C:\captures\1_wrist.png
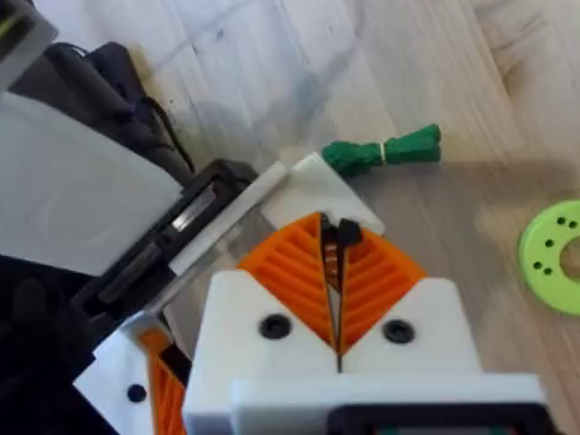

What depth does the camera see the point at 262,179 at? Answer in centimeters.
20.3 centimetres
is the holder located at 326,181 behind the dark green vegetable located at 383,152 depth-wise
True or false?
false
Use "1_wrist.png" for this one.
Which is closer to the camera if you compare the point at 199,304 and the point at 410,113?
the point at 410,113
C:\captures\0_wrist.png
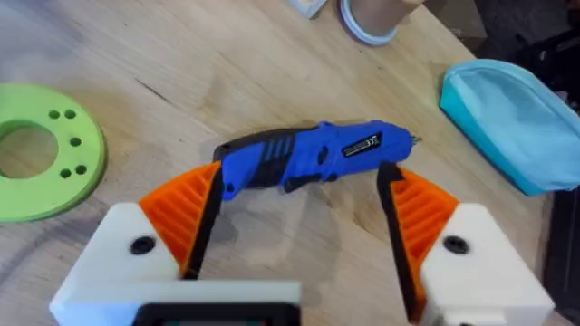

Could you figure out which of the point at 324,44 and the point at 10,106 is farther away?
the point at 324,44
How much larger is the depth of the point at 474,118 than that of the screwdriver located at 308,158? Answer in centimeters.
13.1 centimetres
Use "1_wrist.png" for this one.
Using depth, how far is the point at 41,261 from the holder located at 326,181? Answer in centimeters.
12.3 centimetres
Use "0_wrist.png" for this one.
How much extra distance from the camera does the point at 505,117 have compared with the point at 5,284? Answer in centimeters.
19.0 centimetres
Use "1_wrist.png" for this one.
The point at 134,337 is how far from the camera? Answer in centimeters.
23.5 centimetres
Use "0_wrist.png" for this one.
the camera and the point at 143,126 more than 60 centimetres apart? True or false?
false
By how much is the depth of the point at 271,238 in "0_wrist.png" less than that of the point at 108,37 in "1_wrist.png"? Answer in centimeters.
13.3 centimetres
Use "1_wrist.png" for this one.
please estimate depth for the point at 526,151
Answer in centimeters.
33.4 centimetres
